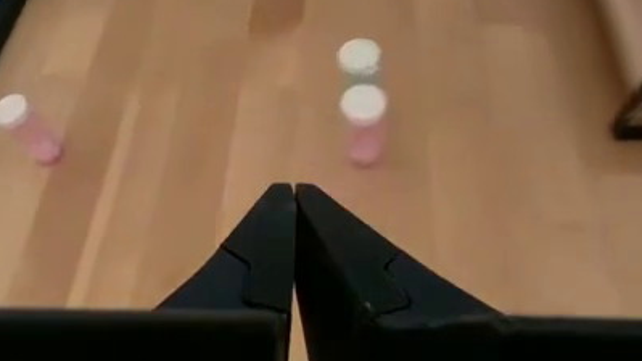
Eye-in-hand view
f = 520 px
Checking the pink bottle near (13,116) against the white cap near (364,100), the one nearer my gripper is the white cap.
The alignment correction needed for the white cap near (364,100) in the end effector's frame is 6.1 cm right and 4.2 cm down.
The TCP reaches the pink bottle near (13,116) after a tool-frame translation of 17.3 cm left, 6.6 cm down and 24.3 cm forward.
